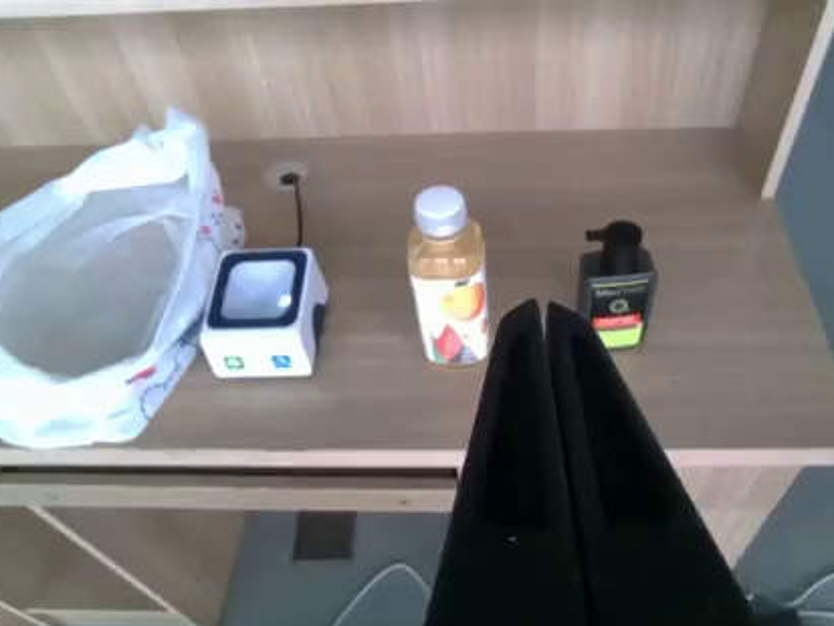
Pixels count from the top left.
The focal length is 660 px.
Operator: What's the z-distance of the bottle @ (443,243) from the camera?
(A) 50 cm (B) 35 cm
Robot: (A) 50 cm
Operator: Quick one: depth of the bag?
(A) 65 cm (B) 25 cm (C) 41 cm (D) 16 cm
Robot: (A) 65 cm
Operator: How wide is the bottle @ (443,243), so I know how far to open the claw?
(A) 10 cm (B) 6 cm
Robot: (B) 6 cm
